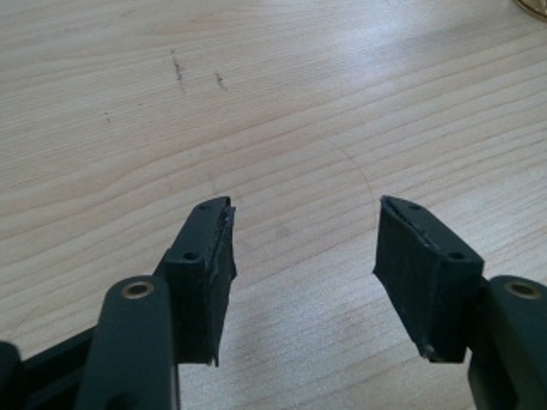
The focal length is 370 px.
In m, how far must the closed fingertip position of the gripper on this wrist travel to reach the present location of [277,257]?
0.038

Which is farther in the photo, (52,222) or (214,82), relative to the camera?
(214,82)

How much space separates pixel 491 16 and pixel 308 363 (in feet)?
0.744

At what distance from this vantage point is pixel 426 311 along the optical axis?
7.9 cm

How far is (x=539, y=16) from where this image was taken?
21.8 centimetres

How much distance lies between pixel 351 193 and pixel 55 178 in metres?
0.141

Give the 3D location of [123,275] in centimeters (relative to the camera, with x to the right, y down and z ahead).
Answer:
(-6.1, 2.9, 14.9)

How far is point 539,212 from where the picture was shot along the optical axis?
6.03 inches

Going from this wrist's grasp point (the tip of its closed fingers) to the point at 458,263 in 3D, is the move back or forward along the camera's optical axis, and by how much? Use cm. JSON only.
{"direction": "back", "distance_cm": 4.1}

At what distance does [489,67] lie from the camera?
0.200 meters

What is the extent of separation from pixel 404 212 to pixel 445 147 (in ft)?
0.320

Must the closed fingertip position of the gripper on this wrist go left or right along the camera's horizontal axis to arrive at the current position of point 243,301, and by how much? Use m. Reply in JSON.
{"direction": "left", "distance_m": 0.019}

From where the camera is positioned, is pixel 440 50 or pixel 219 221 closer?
pixel 219 221

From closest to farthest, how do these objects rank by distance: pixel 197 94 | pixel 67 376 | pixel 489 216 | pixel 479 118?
pixel 67 376
pixel 489 216
pixel 479 118
pixel 197 94

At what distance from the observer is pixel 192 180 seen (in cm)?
17.2

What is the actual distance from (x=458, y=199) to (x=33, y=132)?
8.42 inches

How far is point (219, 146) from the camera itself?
0.597ft

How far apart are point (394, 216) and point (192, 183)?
0.103 metres

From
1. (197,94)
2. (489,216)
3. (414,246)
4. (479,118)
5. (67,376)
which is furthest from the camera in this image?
(197,94)

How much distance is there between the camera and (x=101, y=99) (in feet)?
0.673

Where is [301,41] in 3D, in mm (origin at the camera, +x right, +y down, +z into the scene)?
(17, -97, 221)

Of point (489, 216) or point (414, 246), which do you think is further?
point (489, 216)

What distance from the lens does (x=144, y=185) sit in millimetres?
172

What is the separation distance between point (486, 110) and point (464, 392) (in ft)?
0.434

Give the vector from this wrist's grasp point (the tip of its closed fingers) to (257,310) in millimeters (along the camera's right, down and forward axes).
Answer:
(-14, 32, 25)

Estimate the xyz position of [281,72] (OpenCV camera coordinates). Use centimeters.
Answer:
(0.4, -7.4, 20.8)

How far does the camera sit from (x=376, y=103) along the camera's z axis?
19.1 cm
